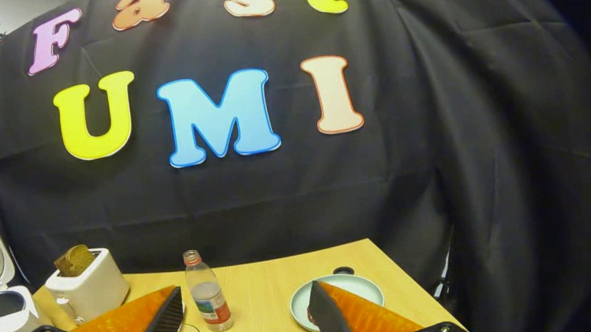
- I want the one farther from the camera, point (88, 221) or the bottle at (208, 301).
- point (88, 221)
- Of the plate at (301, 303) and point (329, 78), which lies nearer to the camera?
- the plate at (301, 303)
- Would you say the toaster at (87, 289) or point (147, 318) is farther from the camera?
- the toaster at (87, 289)
